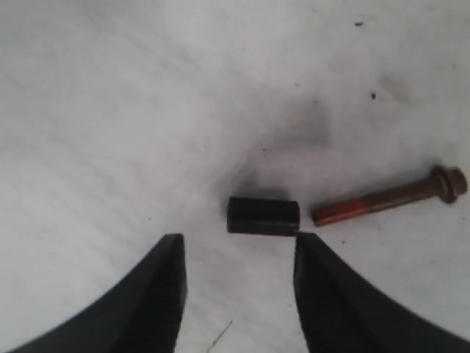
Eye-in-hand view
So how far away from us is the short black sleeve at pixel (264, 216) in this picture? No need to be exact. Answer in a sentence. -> In camera coordinates, the short black sleeve at pixel (264, 216) has a depth of 17 cm.
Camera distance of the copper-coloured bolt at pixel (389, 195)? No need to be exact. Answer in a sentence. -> In this image, the depth of the copper-coloured bolt at pixel (389, 195) is roughly 19 cm.
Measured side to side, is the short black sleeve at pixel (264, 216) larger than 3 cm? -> No
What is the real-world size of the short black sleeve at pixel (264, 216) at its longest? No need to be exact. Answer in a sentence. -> The true length of the short black sleeve at pixel (264, 216), not its pixel size, is 3 cm.
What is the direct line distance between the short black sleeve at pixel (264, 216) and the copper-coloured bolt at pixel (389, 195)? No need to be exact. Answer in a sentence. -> The straight-line distance between the short black sleeve at pixel (264, 216) and the copper-coloured bolt at pixel (389, 195) is 7 cm.
